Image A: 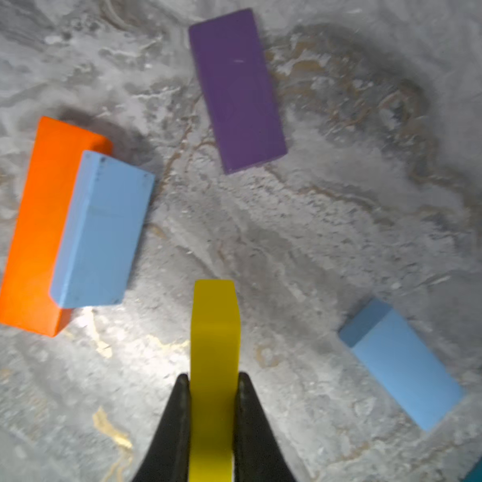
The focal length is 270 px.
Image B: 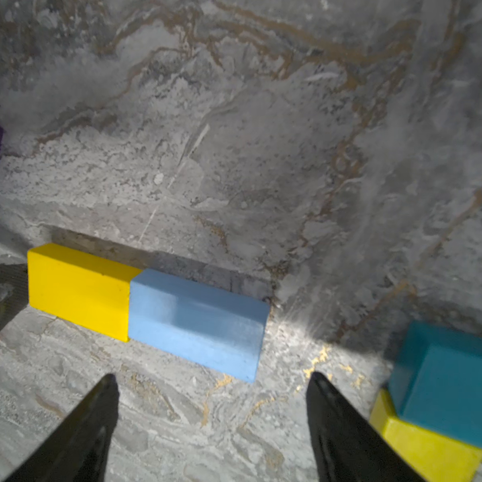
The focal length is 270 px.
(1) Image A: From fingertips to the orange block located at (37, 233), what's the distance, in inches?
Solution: Around 3.9 inches.
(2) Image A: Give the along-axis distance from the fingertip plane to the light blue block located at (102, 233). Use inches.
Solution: Around 1.6 inches.
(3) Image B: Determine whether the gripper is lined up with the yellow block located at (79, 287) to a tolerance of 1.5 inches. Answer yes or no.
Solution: No.
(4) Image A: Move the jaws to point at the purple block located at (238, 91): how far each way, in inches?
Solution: 0.3 inches right, 3.5 inches up.
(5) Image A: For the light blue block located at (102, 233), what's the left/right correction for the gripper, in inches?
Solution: 1.9 inches left.
